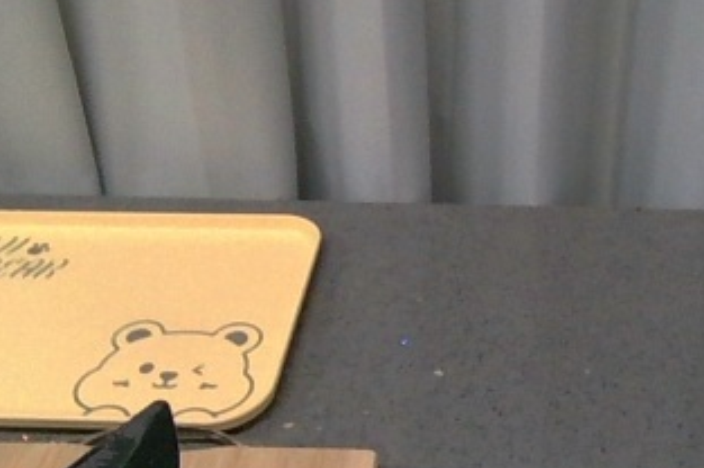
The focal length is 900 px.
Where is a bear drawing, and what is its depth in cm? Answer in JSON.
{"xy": [190, 370], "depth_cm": 54.3}
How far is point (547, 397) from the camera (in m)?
0.524
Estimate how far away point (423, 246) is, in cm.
68.0
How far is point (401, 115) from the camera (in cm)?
70.2
